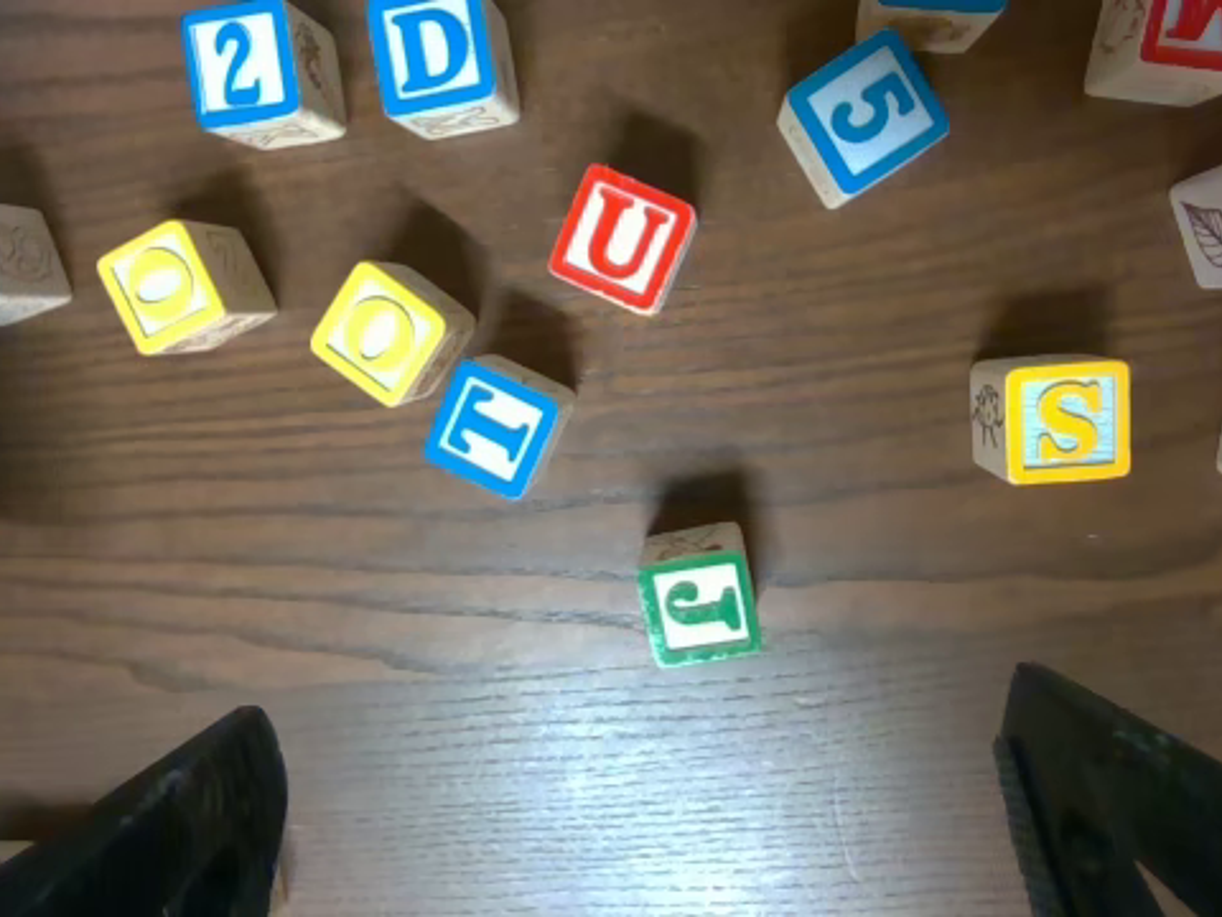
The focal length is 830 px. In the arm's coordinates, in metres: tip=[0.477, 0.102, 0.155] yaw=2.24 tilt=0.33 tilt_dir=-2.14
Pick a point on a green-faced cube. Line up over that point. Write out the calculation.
Green-faced cube: at (693, 561)
Going straight down, the gripper lands at: (677, 508)
Gap right in the image ≈ 0.005 m
Gap up in the image ≈ -0.009 m
Image right, in the arm's axes = (cos(yaw), sin(yaw)) = (cos(2.24), sin(2.24)) = (-0.620, 0.784)
Image up, in the arm's axes = (-sin(yaw), cos(yaw)) = (-0.784, -0.620)
Move = gap right × image right + gap up × image up = 0.005 × (-0.620, 0.784) + (-0.009) × (-0.784, -0.620) = (0.004, 0.009) m
Goal = tip + move = (0.477, 0.102) + (0.004, 0.009) = (0.481, 0.111) m
Length of the move = √(0.004² + 0.009²) = 0.010 m
Lined up before moving (within 0.02 m)? 0.010 < 0.02, so yes
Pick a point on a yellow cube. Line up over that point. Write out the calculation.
Yellow cube: at (184, 284)
Going straight down, the gripper lands at: (677, 508)
Gap right in the image ≈ -0.135 m
Gap up in the image ≈ 0.066 m
Image right, in the arm's axes = (cos(yaw), sin(yaw)) = (cos(2.24), sin(2.24)) = (-0.620, 0.784)
Image up, in the arm's axes = (-sin(yaw), cos(yaw)) = (-0.784, -0.620)
Move = gap right × image right + gap up × image up = -0.135 × (-0.620, 0.784) + 0.066 × (-0.784, -0.620) = (0.032, -0.147) m
Goal = tip + move = (0.477, 0.102) + (0.032, -0.147) = (0.509, -0.045) m
Length of the move = √(0.032² + (-0.147)²) = 0.150 m
Lined up before moving (within 0.02 m)? 0.150 ≥ 0.02, so no
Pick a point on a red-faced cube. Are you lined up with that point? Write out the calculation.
Red-faced cube: at (632, 225)
Going straight down, the gripper lands at: (677, 508)
Gap right in the image ≈ -0.010 m
Gap up in the image ≈ 0.079 m
Image right, in the arm's axes = (cos(yaw), sin(yaw)) = (cos(2.24), sin(2.24)) = (-0.620, 0.784)
Image up, in the arm's axes = (-sin(yaw), cos(yaw)) = (-0.784, -0.620)
Move = gap right × image right + gap up × image up = -0.010 × (-0.620, 0.784) + 0.079 × (-0.784, -0.620) = (-0.056, -0.057) m
Goal = tip + move = (0.477, 0.102) + (-0.056, -0.057) = (0.421, 0.045) m
Length of the move = √((-0.056)² + (-0.057)²) = 0.080 m
Lined up (within 0.02 m)? 0.080 ≥ 0.02, so no
